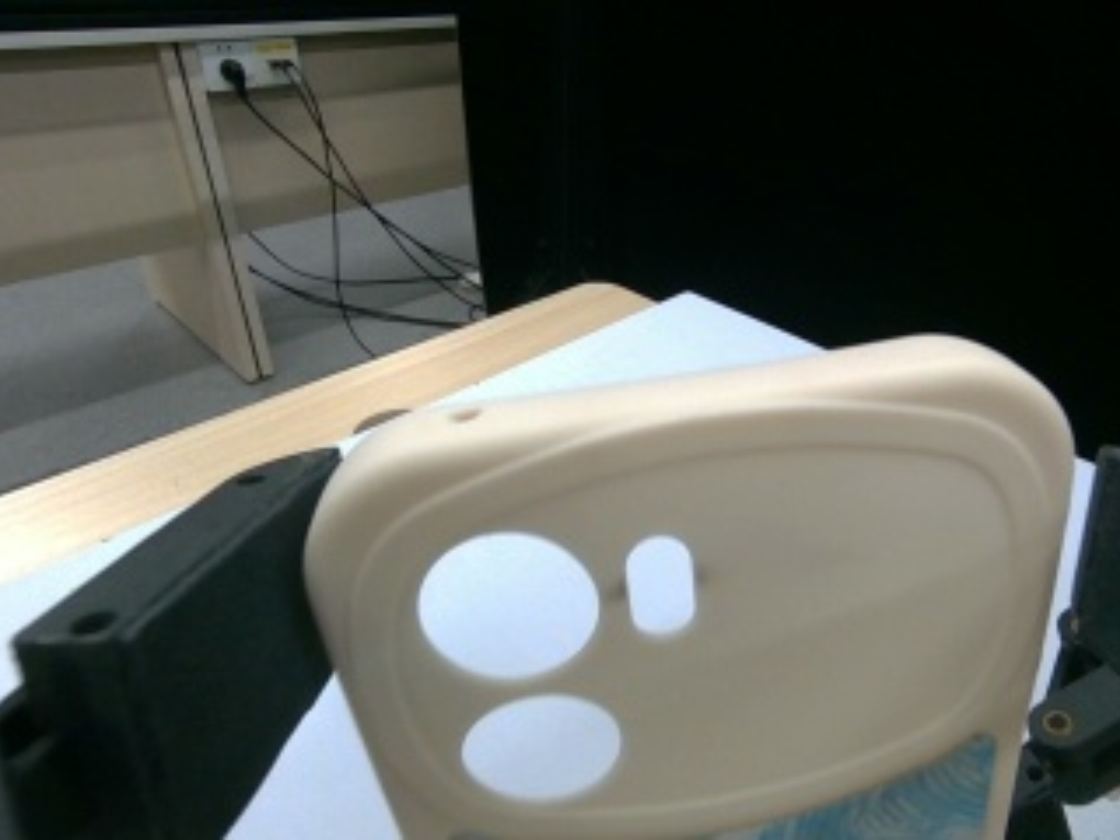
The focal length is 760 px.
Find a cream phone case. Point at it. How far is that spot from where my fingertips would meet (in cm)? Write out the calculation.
Where the fingertips would meet: at (717, 471), depth ≈ 11.4 cm
Cream phone case: at (698, 649), depth ≈ 8.9 cm
Forward = object depth − fingertip depth = 8.9 − 11.4 = -2.5 cm
Right of the fingertips ≈ -0.4 cm
Down from the fingertips ≈ 1.9 cm
Distance = √(forward² + right² + down²) = √((-2.5)² + (-0.4)² + 1.9²) = 3.2 cm
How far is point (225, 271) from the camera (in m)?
1.515
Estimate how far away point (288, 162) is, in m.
1.501
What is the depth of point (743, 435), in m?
0.078
